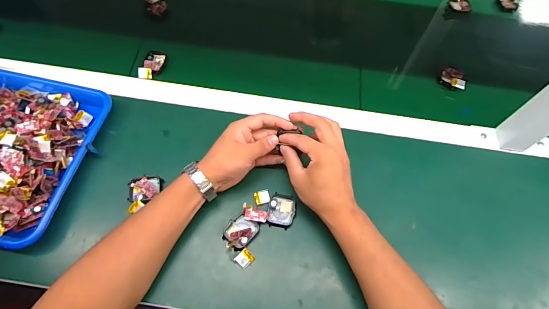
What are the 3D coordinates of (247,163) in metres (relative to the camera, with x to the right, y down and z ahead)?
(-0.035, 0.012, 0.428)

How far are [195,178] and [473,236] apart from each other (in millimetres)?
388

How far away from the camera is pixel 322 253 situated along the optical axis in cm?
43.6

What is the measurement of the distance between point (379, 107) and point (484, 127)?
18.3cm

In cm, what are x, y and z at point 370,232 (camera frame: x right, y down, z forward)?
(11.5, 9.3, 38.7)

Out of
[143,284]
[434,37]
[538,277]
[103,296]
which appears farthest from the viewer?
[434,37]

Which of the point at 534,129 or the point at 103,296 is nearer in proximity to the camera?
the point at 103,296

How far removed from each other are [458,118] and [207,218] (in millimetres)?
467

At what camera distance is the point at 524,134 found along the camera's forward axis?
482 millimetres

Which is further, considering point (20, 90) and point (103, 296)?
point (20, 90)

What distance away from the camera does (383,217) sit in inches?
18.33

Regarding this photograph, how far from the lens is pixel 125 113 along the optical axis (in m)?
0.498

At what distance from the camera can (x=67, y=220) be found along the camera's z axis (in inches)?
17.57

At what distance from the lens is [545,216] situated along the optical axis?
45.9cm

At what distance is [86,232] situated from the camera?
0.433 meters

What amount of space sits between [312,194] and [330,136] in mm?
78

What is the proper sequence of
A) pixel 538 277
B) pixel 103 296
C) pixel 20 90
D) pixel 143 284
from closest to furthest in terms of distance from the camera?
pixel 103 296 → pixel 143 284 → pixel 538 277 → pixel 20 90

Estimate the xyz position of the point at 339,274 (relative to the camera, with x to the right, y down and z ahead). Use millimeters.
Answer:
(85, 157, 423)

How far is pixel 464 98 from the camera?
22.37 inches

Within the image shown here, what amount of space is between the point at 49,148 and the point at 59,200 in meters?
0.079

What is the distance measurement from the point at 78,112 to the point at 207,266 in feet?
0.994

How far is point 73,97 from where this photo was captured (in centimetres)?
50.6

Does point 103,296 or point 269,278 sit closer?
point 103,296
